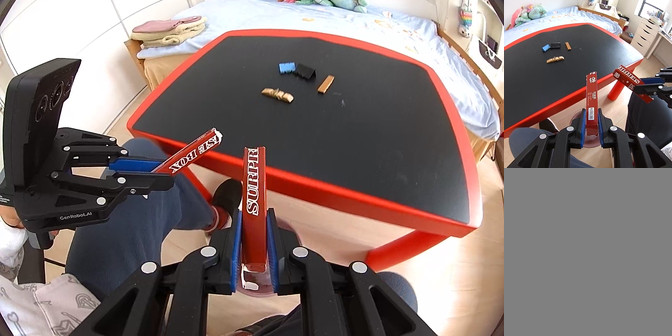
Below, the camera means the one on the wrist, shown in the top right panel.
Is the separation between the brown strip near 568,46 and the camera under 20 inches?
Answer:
Yes
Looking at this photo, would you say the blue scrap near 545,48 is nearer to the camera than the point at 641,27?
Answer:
Yes
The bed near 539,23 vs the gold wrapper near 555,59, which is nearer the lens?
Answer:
The gold wrapper
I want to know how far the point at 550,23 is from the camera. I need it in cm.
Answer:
Around 70.0 centimeters
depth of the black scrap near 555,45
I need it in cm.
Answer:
Around 31.6 centimeters
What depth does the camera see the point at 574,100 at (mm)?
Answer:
Around 227 millimeters
